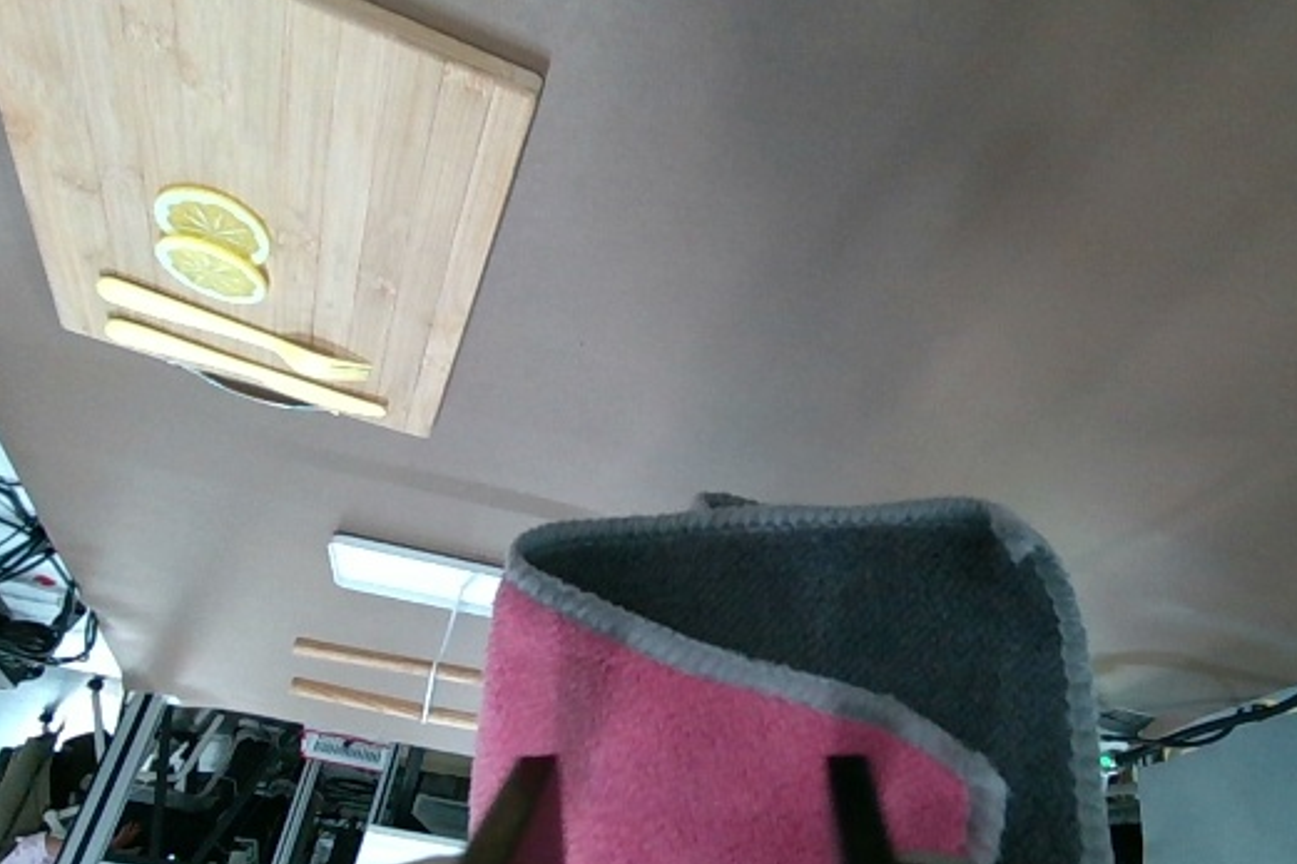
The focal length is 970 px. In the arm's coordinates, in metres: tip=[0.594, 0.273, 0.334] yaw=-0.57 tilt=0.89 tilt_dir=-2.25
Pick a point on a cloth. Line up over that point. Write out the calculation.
Cloth: at (693, 656)
Where the gripper would land: (694, 797)
Error right in the picture ≈ -0.003 m
Error up in the picture ≈ 0.006 m
Picture right, in the arm's axes = (cos(yaw), sin(yaw)) = (cos(-0.57), sin(-0.57)) = (0.842, -0.540)
Picture up, in the arm's axes = (-sin(yaw), cos(yaw)) = (0.540, 0.842)
Move = error right × picture right + error up × picture up = -0.003 × (0.842, -0.540) + 0.006 × (0.540, 0.842) = (0.001, 0.007) m
New position = tip + move = (0.594, 0.273) + (0.001, 0.007) = (0.595, 0.280) m
Distance to move = √(0.001² + 0.007²) = 0.007 m
Lined up before the move (within 0.02 m)? 0.007 < 0.02, so yes
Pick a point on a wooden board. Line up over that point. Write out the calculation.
Wooden board: at (163, 56)
Where the gripper would land: (694, 797)
Error right in the picture ≈ -0.296 m
Error up in the picture ≈ -0.097 m (as if seen from straight overhead; perspective puts the point's pixel above the landing spot)
Picture right, in the arm's axes = (cos(yaw), sin(yaw)) = (cos(-0.57), sin(-0.57)) = (0.842, -0.540)
Picture up, in the arm's axes = (-sin(yaw), cos(yaw)) = (0.540, 0.842)
Move = error right × picture right + error up × picture up = -0.296 × (0.842, -0.540) + (-0.097) × (0.540, 0.842) = (-0.302, 0.078) m
New position = tip + move = (0.594, 0.273) + (-0.302, 0.078) = (0.292, 0.351) m
Distance to move = √((-0.302)² + 0.078²) = 0.312 m
Lined up before the move (within 0.02 m)? 0.312 ≥ 0.02, so no
